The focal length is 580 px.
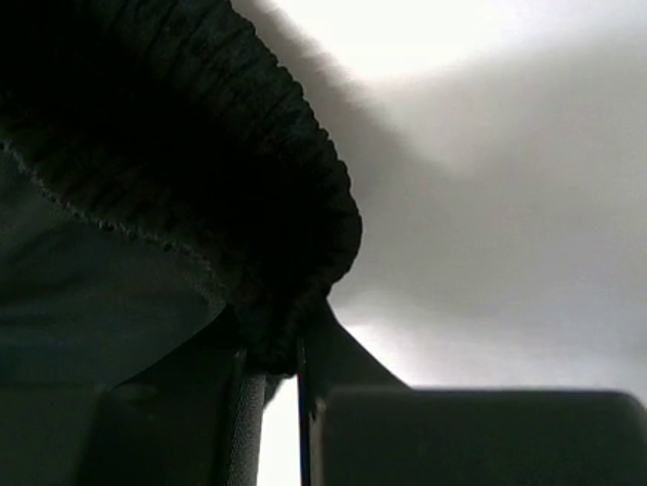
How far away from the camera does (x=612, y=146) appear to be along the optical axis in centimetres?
11.0

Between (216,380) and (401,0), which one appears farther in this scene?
(401,0)

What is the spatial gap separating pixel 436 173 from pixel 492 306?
42mm

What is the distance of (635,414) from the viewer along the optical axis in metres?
0.03

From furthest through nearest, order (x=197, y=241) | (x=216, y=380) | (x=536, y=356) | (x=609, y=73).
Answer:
(x=536, y=356) → (x=197, y=241) → (x=609, y=73) → (x=216, y=380)

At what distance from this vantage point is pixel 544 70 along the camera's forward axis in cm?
10.4

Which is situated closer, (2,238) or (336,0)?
(336,0)

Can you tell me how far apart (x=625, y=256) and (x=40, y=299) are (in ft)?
0.57

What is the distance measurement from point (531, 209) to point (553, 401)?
0.10 meters

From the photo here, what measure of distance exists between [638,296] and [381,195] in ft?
0.20

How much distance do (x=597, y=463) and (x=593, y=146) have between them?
9.2 cm

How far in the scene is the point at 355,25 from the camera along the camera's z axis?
11.0 cm

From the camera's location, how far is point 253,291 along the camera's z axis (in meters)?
0.13

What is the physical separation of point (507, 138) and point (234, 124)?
5.6 cm

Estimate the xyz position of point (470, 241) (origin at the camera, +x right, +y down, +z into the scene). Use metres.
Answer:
(0.035, 0.000, 0.137)

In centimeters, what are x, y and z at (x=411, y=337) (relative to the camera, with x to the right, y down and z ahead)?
(2.5, 2.7, 16.9)

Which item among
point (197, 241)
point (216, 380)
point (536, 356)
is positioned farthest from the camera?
point (536, 356)

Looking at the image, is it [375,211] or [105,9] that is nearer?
[105,9]

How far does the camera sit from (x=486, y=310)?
15.1 centimetres

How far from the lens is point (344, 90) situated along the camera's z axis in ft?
0.40

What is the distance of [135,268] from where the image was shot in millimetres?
167

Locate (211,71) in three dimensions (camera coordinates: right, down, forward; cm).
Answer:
(-2.3, -3.5, 11.7)

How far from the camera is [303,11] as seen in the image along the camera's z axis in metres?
0.11
